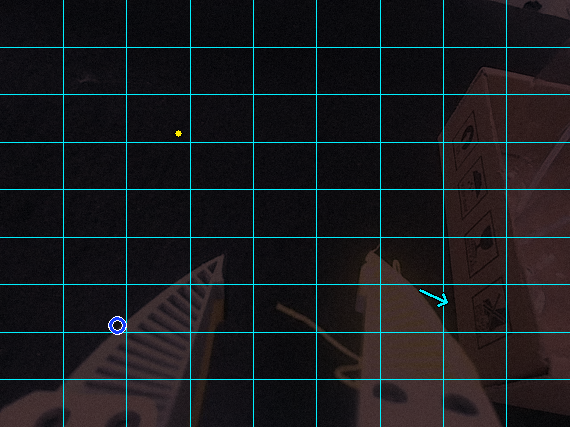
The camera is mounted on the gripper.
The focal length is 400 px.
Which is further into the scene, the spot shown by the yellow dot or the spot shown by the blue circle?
the spot shown by the yellow dot
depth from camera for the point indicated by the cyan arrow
roughly 187mm
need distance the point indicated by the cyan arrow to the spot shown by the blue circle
roughly 145mm
